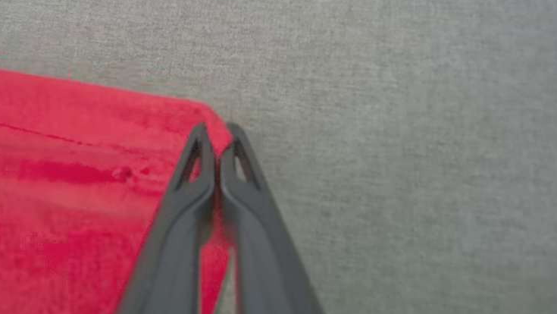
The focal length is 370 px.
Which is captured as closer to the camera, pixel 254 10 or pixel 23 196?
pixel 23 196

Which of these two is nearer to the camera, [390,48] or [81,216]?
[81,216]

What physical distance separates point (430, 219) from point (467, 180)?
0.076 ft

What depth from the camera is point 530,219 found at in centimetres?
16.6

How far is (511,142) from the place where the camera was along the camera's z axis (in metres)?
0.172

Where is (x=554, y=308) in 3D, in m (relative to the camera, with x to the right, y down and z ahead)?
(0.102, 0.056, 0.160)

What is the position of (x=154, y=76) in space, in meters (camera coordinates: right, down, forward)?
(-0.062, -0.040, 0.177)

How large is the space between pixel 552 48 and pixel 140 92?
0.190 meters

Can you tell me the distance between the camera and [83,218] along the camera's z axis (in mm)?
157

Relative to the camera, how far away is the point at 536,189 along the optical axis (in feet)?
0.554

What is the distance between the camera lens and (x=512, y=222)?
0.166 metres

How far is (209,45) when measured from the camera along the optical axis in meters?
0.181

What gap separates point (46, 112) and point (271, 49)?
0.114 metres

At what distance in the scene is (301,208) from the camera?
16.5 cm

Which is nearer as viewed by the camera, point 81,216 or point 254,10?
point 81,216

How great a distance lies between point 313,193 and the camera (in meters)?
0.166

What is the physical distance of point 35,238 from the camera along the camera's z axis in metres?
0.157

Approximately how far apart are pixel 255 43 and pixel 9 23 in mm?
149

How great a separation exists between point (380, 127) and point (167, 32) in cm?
11.5

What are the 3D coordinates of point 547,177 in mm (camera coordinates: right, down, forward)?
(109, 7, 170)

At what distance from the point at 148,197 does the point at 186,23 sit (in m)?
0.094
